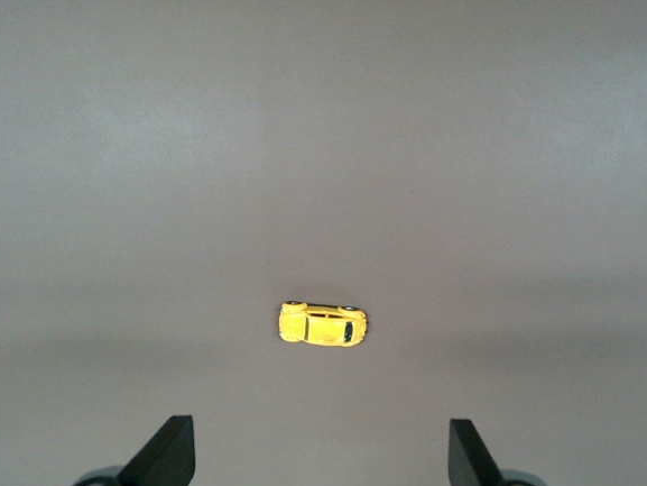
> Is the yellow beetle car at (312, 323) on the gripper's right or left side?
left
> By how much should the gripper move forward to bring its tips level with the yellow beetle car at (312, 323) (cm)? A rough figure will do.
34
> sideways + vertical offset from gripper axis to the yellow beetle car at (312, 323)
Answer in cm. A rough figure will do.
left 3; down 4
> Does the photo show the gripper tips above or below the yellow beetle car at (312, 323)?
below
